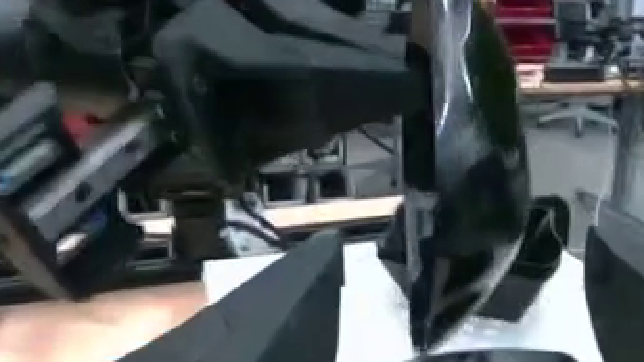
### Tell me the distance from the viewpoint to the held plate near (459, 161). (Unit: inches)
5.3 inches

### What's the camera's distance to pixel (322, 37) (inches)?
7.4 inches

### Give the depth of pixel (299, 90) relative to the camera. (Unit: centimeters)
18.4 centimeters

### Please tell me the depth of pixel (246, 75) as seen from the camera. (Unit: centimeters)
18.5 centimeters

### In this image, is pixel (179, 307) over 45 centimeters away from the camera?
yep

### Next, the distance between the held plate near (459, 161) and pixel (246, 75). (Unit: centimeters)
7.7 centimeters

